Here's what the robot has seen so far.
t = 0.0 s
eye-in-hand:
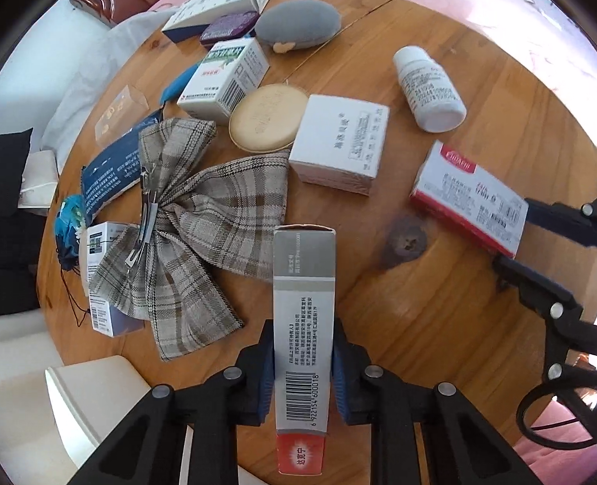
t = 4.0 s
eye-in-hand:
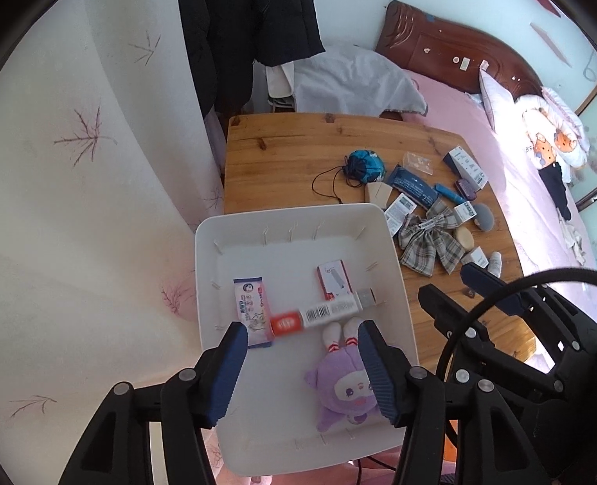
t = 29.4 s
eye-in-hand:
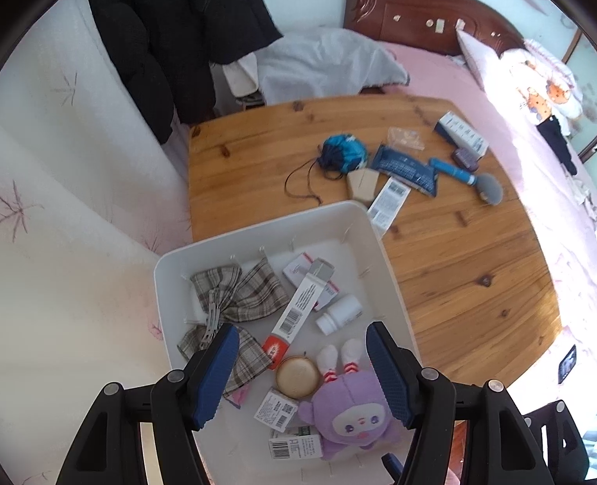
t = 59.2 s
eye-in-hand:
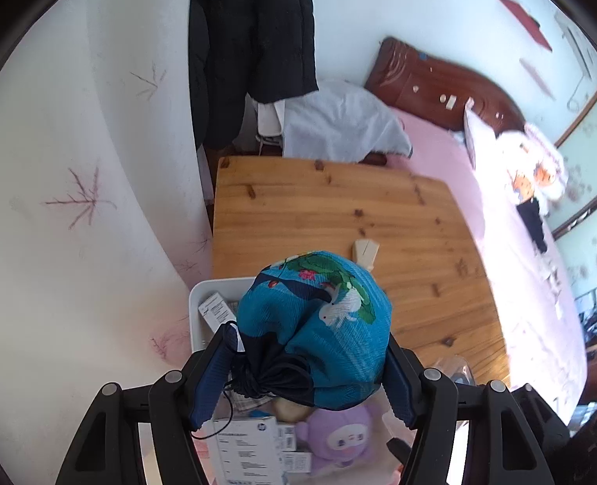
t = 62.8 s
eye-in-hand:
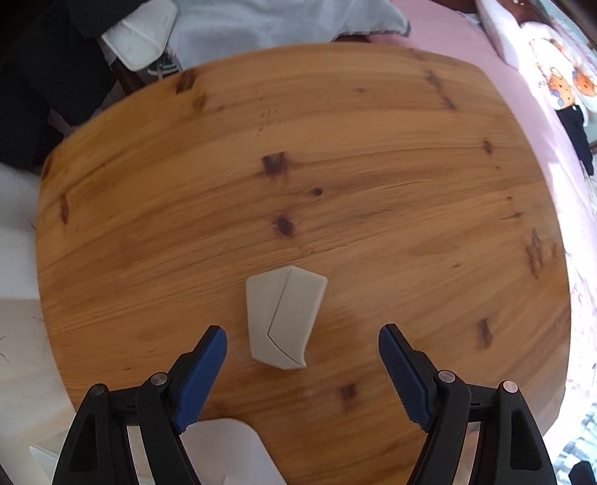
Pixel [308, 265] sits 18 cm from the camera.
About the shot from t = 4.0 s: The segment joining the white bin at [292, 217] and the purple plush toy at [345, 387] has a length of 23 cm.
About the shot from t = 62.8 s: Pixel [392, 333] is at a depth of 9 cm.
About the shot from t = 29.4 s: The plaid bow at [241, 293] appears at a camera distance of 31 cm.
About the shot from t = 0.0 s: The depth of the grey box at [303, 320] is 9 cm.
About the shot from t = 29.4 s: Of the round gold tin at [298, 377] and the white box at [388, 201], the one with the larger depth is the white box.
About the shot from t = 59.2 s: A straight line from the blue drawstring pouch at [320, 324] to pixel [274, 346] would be 2 cm long.
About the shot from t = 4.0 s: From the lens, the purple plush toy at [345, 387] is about 23 cm away.
